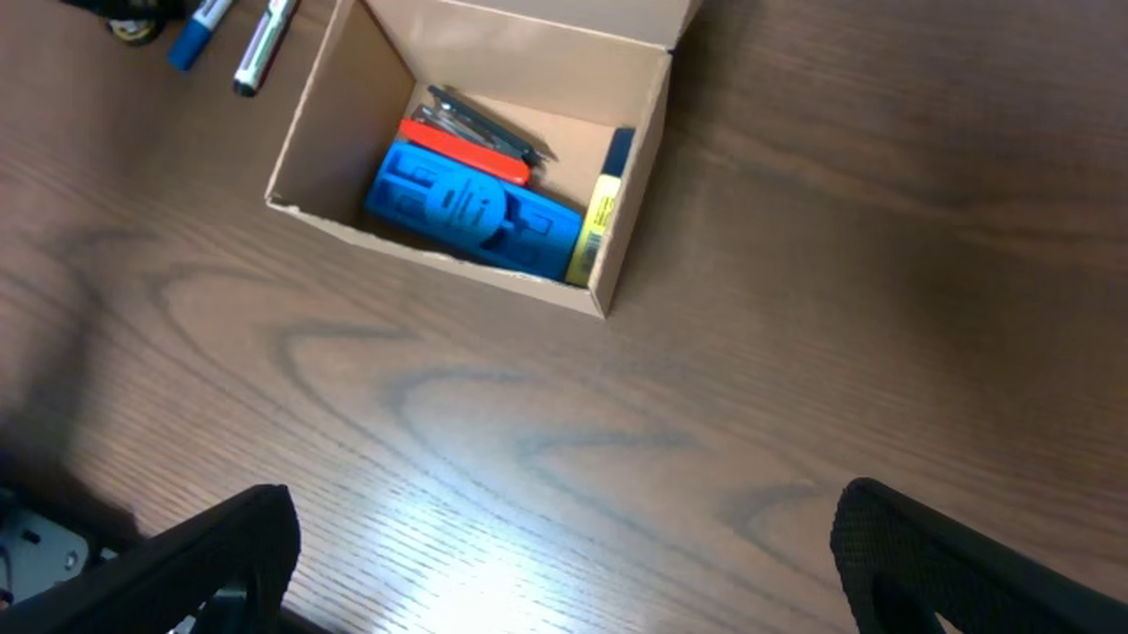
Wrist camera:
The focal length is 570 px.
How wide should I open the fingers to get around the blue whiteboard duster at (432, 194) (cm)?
~5.1 cm
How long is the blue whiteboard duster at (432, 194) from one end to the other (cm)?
~14.2 cm
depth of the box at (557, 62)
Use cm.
~33.8 cm
